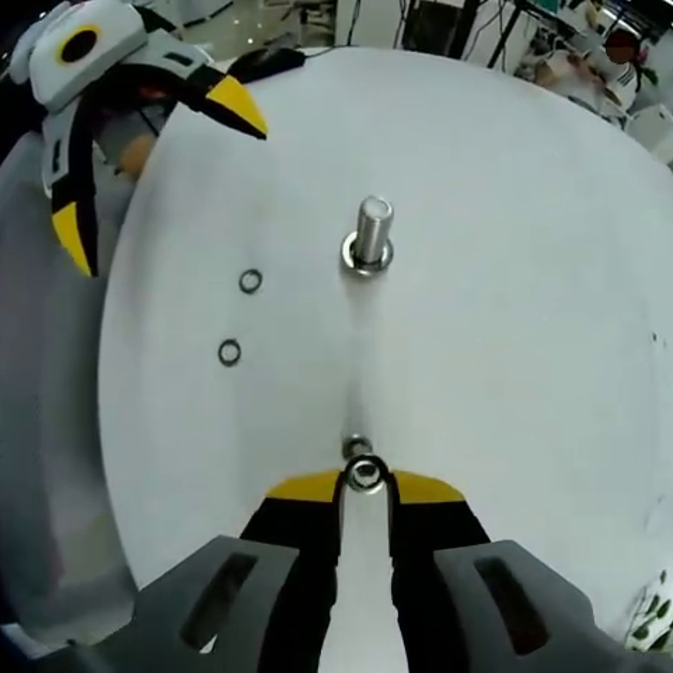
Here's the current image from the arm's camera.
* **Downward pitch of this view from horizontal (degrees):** 78
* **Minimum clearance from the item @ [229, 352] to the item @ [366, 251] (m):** 0.091
